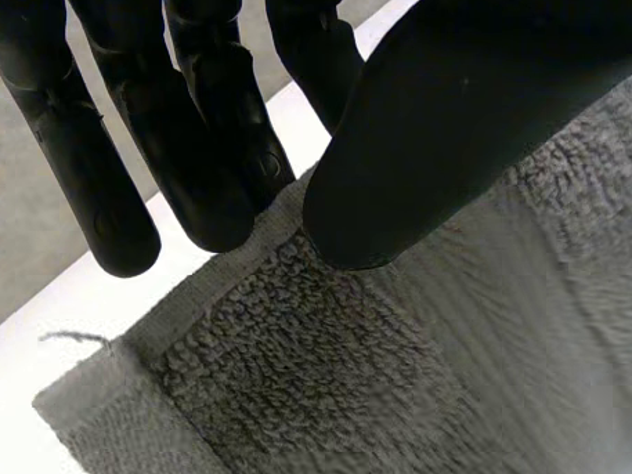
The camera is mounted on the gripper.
point 387,18 depth from viewpoint - 78.4 cm
measured depth of point 64,281 - 67.7 cm
camera-nearest of point 97,286 and point 275,62 - point 97,286
nearer item, point 365,11 vs point 300,111 - point 300,111
